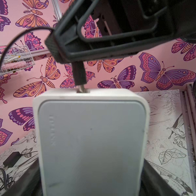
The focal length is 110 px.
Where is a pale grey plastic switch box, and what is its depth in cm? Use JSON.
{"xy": [91, 139], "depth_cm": 6.9}
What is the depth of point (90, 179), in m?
0.074
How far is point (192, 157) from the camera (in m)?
0.271
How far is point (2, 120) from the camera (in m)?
0.563
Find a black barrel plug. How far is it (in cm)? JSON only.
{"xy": [80, 74], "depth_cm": 6.9}
